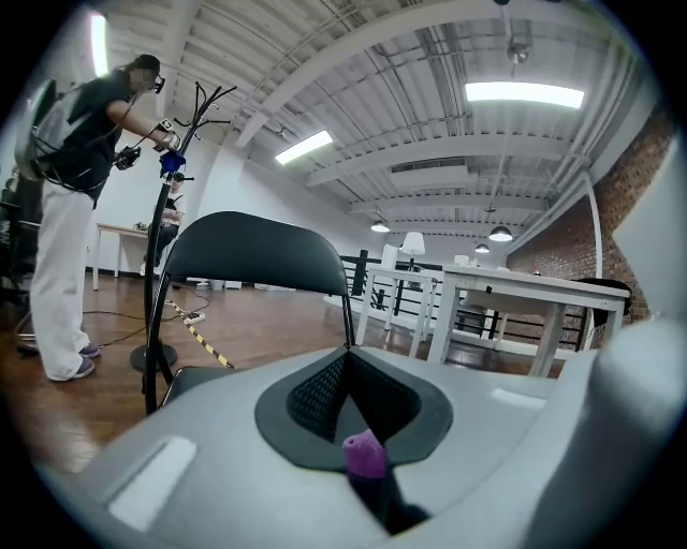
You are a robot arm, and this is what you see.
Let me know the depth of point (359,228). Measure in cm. around 543.2 centimeters
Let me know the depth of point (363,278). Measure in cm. around 370.5 centimeters
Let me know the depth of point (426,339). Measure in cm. around 177.7 centimeters
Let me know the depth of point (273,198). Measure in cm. around 318.4 centimeters
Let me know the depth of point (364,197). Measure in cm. around 456.1 centimeters
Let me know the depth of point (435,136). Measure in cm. around 194.4 centimeters
